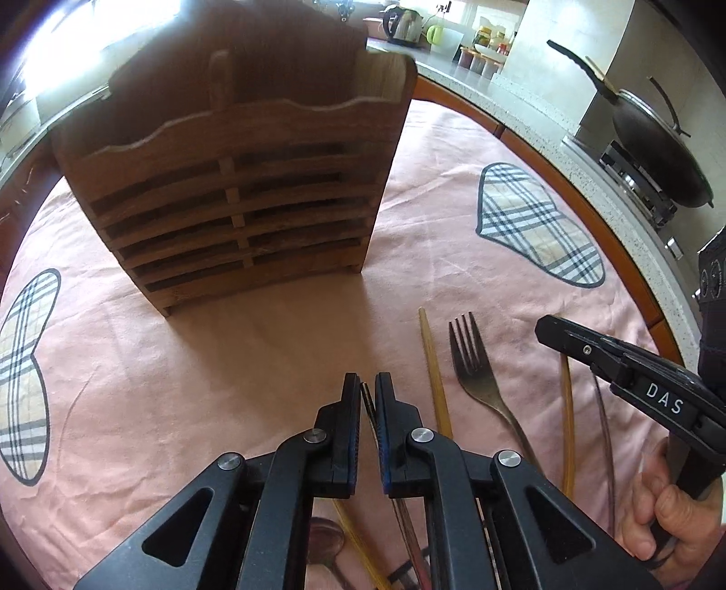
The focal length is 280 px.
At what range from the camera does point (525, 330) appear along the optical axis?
7.86 inches

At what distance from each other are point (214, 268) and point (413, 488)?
151 millimetres

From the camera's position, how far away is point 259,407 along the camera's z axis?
0.472 ft

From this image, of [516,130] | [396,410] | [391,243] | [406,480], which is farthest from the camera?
[516,130]

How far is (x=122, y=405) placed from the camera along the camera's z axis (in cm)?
12.4

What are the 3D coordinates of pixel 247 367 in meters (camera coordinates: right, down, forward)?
(-0.064, 0.033, 0.153)

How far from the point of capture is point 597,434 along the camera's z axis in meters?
0.163

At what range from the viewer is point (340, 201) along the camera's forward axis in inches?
5.91

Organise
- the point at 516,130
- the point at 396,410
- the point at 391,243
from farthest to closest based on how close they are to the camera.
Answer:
the point at 516,130, the point at 391,243, the point at 396,410

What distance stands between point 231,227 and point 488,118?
0.682 metres

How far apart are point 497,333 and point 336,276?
0.398 feet

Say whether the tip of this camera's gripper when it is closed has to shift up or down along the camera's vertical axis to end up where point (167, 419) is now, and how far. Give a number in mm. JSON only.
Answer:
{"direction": "down", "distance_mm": 27}

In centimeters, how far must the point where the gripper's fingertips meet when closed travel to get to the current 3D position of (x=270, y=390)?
5.4

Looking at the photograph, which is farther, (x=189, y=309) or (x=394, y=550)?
(x=189, y=309)

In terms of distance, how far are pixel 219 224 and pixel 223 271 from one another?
0.111 ft

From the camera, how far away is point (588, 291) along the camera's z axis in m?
0.240

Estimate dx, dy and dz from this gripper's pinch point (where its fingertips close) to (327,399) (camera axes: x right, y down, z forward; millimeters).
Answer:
(-18, 14, 22)

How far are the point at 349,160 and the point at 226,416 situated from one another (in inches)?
5.62

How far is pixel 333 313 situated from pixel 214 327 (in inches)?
2.95

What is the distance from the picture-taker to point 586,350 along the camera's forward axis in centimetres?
15.2

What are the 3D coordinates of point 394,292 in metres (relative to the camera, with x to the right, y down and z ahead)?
(0.022, -0.011, 0.196)

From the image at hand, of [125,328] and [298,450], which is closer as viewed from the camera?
[298,450]

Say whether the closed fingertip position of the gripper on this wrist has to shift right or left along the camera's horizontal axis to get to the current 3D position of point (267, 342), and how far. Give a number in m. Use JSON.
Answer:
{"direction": "left", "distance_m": 0.054}

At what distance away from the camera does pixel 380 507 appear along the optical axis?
5.01 inches

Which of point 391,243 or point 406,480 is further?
point 391,243

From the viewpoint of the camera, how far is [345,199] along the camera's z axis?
147 mm

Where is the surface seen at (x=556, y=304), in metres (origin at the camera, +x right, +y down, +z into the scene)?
(0.176, -0.004, 0.220)
